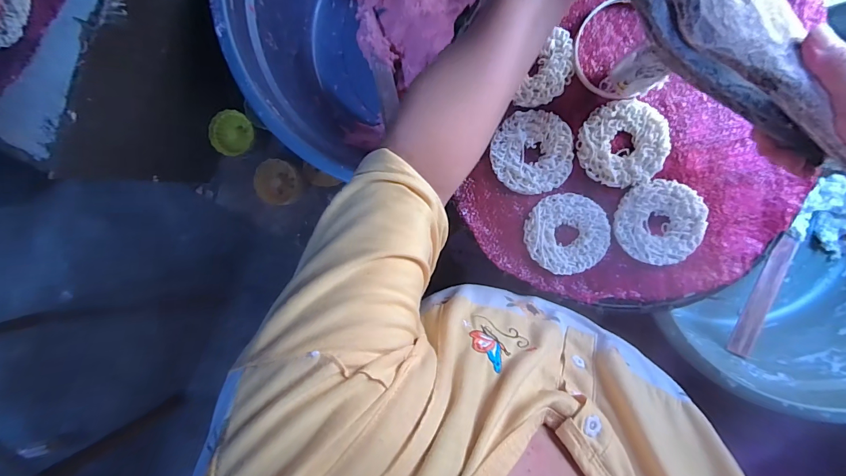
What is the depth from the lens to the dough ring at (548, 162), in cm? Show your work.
Edges: (531, 109), (531, 195)
Real size parallel to the image plane ≈ 8.3 cm
Size in pixels = 195 - 109 = 86 px
Focal length ≈ 370 px
Depth = focal length × real size / size in pixels = 370 × 8.3 / 86 = 35.7 cm
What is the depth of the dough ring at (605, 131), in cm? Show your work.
Edges: (576, 144), (671, 144)
Real size parallel to the image plane ≈ 9.0 cm
Size in pixels = 671 - 576 = 95 px
Depth = focal length × real size / size in pixels = 370 × 9.0 / 95 = 35.1 cm
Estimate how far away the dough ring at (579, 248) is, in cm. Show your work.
Edges: (523, 235), (610, 235)
Real size parallel to the image plane ≈ 8.6 cm
Size in pixels = 610 - 523 = 87 px
Depth = focal length × real size / size in pixels = 370 × 8.6 / 87 = 36.6 cm
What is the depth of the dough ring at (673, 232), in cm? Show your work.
Edges: (613, 223), (708, 223)
Real size parallel to the image plane ≈ 9.1 cm
Size in pixels = 708 - 613 = 95 px
Depth = focal length × real size / size in pixels = 370 × 9.1 / 95 = 35.4 cm
